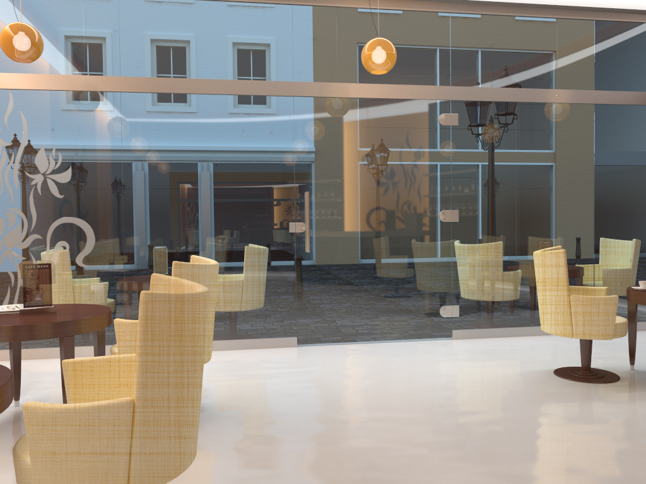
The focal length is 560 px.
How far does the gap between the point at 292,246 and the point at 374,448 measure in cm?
282

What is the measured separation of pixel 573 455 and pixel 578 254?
3.62m

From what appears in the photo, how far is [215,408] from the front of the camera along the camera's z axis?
3737 millimetres

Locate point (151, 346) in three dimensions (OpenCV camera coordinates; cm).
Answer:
(-54, 33, 177)

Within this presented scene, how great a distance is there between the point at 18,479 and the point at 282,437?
160cm

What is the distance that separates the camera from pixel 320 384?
4286 millimetres

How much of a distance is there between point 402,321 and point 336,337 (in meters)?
0.71

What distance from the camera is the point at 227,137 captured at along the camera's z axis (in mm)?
5445

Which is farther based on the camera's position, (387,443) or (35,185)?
(35,185)

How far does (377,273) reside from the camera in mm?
5726

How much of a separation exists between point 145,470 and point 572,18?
615 cm

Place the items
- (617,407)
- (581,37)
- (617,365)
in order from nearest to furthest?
(617,407) < (617,365) < (581,37)

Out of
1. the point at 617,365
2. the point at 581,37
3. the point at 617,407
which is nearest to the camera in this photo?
the point at 617,407

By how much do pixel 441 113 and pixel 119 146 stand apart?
3.22 meters

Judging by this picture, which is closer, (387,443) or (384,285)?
(387,443)

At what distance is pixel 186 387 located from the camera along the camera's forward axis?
75.8 inches

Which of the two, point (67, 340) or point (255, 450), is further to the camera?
point (67, 340)

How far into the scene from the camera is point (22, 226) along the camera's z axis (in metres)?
5.17

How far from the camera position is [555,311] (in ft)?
14.0

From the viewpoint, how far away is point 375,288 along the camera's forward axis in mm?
5725

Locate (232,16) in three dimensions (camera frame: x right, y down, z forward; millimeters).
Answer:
(-877, -2192, 5422)

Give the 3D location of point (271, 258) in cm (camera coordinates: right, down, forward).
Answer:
(-51, 16, 554)

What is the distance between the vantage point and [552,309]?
428 centimetres
